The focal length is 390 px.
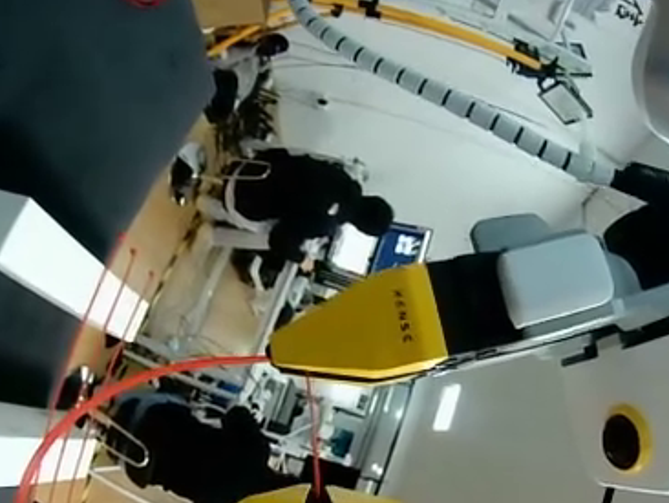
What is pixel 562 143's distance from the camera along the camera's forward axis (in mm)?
2326

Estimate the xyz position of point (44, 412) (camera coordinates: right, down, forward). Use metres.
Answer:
(-0.419, 0.211, 0.403)

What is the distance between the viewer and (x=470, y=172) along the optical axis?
9.864 feet

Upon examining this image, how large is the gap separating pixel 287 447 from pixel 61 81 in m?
2.985

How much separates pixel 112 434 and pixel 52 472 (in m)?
1.218

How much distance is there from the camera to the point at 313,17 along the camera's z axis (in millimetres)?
152

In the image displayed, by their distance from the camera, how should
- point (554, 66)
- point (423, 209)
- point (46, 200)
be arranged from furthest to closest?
point (423, 209) > point (554, 66) > point (46, 200)

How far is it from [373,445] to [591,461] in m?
6.184

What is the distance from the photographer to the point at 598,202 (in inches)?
97.11

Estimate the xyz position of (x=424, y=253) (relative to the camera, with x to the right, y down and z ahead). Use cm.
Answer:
(61.0, 0.2, 256.8)

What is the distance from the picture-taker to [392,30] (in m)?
2.083

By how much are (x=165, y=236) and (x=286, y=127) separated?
160.4 centimetres

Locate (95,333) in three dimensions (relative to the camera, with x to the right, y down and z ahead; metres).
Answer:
(-1.154, 0.354, 1.579)

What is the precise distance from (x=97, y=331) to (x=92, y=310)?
4.997 ft

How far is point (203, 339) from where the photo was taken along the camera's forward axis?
3073 millimetres

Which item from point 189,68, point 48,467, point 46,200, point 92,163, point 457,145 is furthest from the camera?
point 457,145

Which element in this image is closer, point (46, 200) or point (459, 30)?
point (46, 200)

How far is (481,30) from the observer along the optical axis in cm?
138.6

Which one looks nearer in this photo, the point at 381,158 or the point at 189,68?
the point at 189,68

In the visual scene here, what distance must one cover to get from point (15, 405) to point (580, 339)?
0.597 metres

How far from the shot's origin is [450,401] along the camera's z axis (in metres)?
4.379

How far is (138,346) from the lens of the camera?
6.395ft

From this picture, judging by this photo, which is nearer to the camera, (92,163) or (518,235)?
(518,235)
